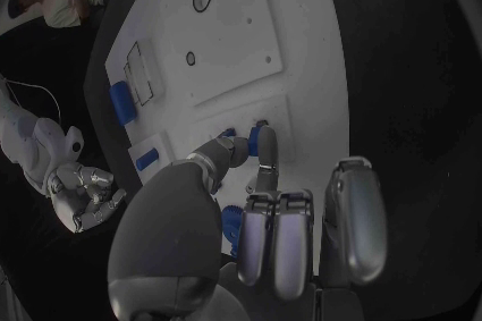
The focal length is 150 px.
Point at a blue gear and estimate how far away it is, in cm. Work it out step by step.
Location: (231, 216)
Edges: (232, 205), (232, 256)
Apparent span = 256 − 205 = 51 px
True span ≈ 7.8 cm
Depth = focal length × true span / apparent span = 150 × 7.8 / 51 = 22.9 cm
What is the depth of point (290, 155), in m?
0.14
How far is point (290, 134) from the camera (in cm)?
13.2
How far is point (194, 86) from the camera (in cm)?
15.5
